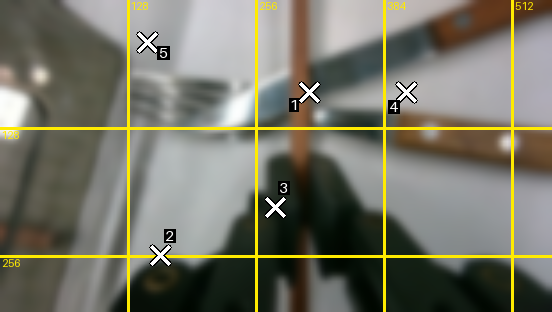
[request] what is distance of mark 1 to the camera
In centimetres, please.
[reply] About 10.5cm.
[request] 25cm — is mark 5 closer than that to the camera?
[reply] Yes.
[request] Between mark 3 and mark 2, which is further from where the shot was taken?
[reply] Mark 2.
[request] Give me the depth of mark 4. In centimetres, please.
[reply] About 11.3cm.
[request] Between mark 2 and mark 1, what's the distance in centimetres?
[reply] About 9.2cm.
